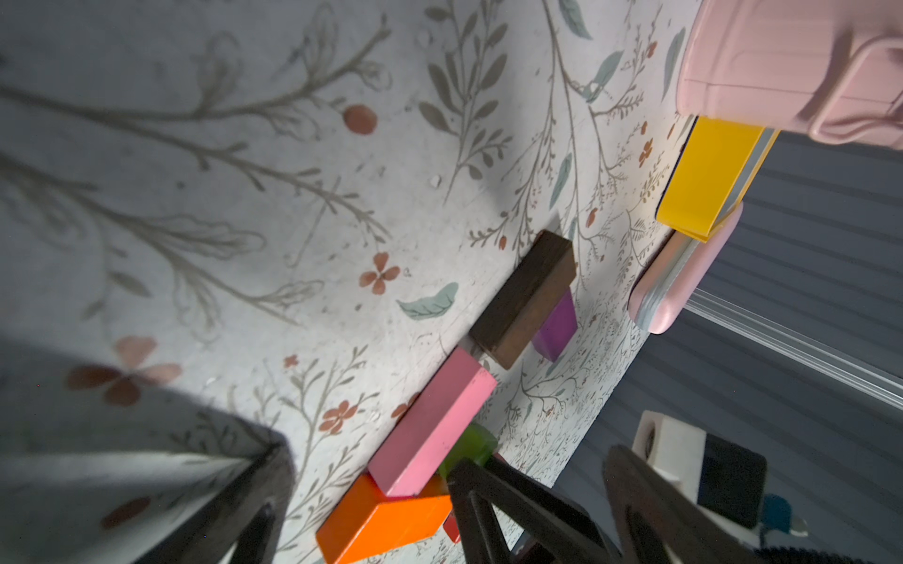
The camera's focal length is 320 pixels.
### Which is closest to the gripper fingers — the brown block at (x=515, y=314) or the purple block at (x=559, y=327)? Reply in plain English.
Looks like the brown block.

### Which is closest to the gripper fingers — the pink block at (x=409, y=457) or the orange bar at (x=374, y=523)? Reply in plain English.
Looks like the pink block.

